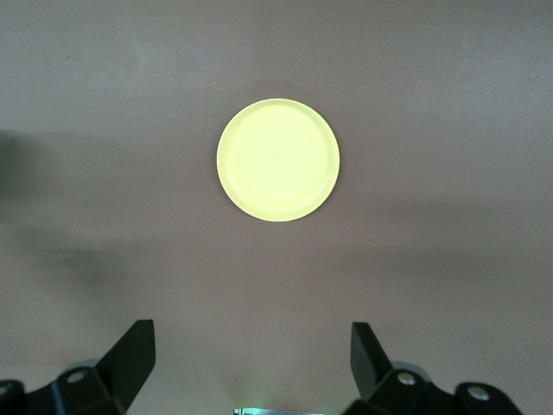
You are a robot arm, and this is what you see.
relative position of the plate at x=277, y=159 wrt fingertips in gripper coords
I need it in mm.
Right 13 mm, then up 94 mm, then forward 368 mm.
